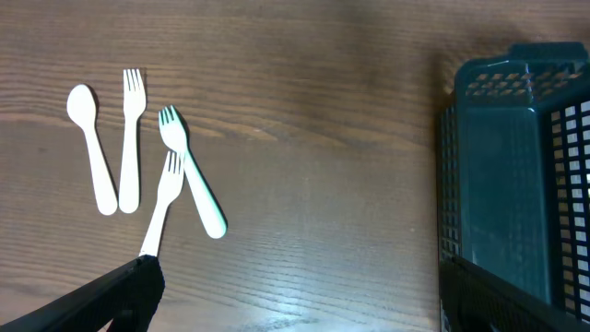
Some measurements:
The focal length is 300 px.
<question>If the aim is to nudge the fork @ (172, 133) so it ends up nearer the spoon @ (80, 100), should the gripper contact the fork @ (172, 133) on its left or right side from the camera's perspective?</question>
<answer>Right.</answer>
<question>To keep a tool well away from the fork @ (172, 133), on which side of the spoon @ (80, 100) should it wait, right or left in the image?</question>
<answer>Left.</answer>
